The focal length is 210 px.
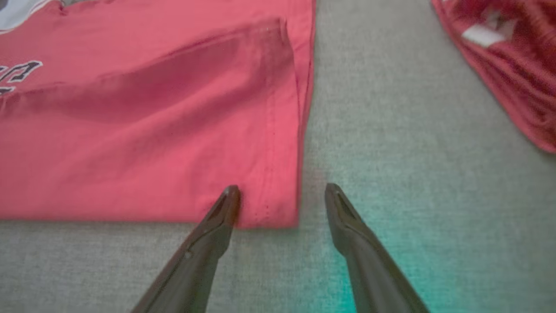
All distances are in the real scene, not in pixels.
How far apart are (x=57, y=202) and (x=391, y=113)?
0.184 m

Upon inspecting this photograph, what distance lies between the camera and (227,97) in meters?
0.117

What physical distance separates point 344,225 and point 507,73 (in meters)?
0.123

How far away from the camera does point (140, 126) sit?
4.63 inches

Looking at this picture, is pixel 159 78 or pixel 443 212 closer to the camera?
pixel 443 212

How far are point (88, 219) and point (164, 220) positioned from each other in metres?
0.043

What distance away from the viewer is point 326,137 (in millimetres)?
113

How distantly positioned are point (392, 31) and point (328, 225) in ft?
0.455

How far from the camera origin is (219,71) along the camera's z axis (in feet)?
0.385

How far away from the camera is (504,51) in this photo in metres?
0.109

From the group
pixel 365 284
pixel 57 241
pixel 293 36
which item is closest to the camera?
pixel 365 284

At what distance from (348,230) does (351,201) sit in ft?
0.076

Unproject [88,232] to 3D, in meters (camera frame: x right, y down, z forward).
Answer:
(-0.097, 0.030, 0.106)

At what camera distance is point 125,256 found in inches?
3.96

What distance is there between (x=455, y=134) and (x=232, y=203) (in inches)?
4.60

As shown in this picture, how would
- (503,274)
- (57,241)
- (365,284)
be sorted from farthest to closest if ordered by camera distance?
(57,241), (503,274), (365,284)

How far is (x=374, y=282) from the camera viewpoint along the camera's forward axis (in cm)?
6.3

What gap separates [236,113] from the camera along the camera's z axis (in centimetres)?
11.8

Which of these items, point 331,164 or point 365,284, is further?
point 331,164

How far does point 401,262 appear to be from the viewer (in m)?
0.090

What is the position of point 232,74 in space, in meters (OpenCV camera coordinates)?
(-0.025, -0.054, 0.116)

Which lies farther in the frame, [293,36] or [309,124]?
[293,36]

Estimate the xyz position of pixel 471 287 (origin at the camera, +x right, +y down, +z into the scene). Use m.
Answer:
(0.080, 0.047, 0.085)
